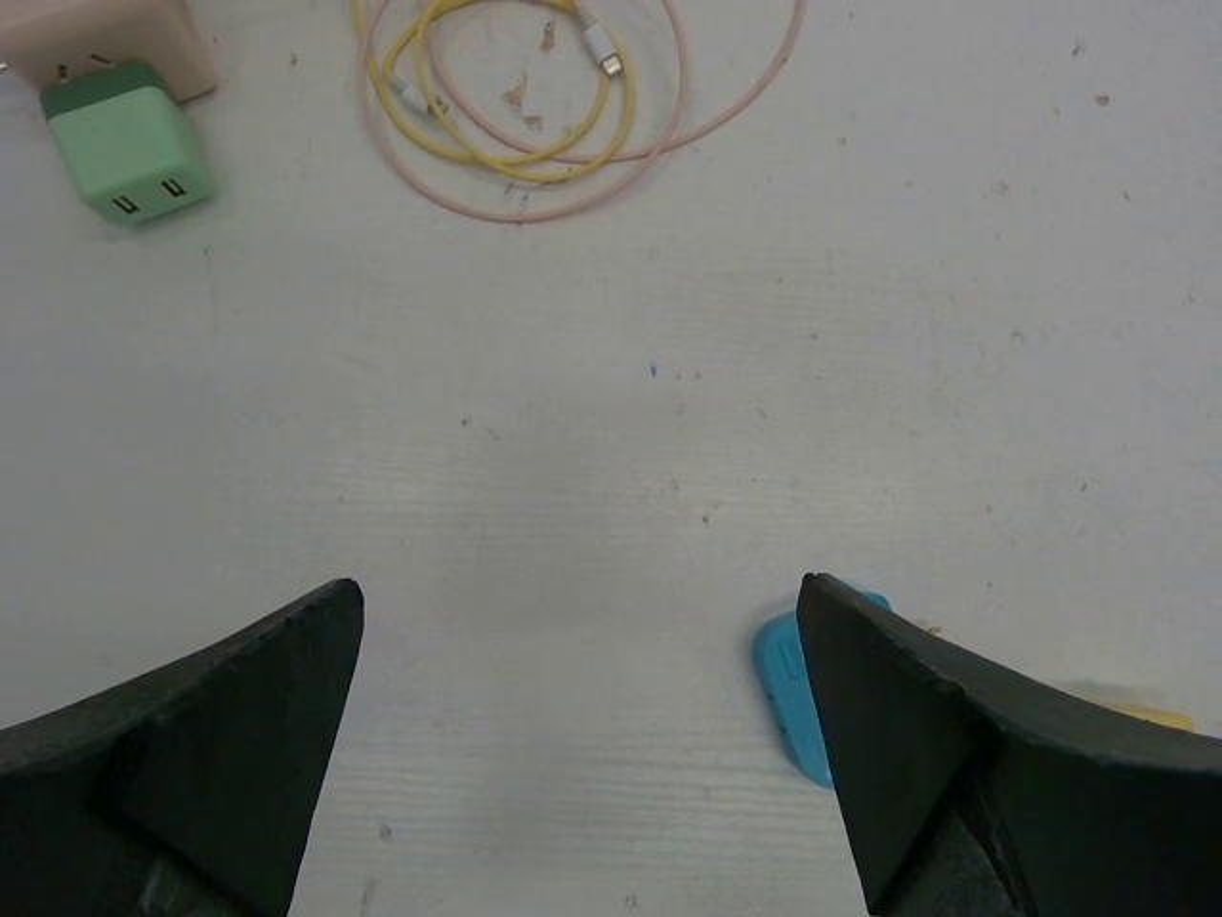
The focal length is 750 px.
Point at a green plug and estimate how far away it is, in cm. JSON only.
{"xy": [128, 148], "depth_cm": 26.4}
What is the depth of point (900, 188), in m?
0.32
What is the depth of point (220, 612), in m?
0.27
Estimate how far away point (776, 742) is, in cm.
28.3
